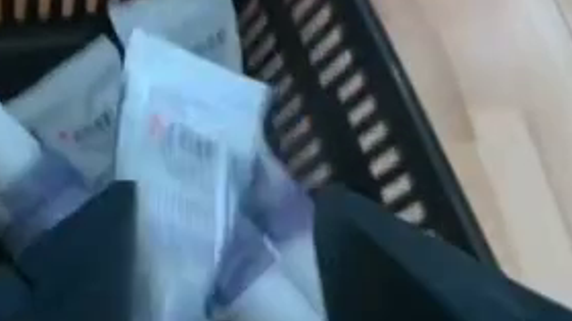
Operator: Which of the surface at (x=338, y=272) and the white-and-blue tube at (x=186, y=213) is the camera farther from?
Robot: The white-and-blue tube at (x=186, y=213).
Operator: what depth is the surface at (x=497, y=68) at
Robot: 10 inches.
Operator: Which would the camera see as farther away: the surface at (x=225, y=272) or the surface at (x=399, y=291)?
Robot: The surface at (x=225, y=272).
Operator: What's the depth to the surface at (x=364, y=5)?
Robot: 7 inches.
Operator: Give me the depth of the surface at (x=380, y=39).
Robot: 6 inches.
Operator: What's the z-distance of the surface at (x=301, y=270) from the camera?
Robot: 6 inches.
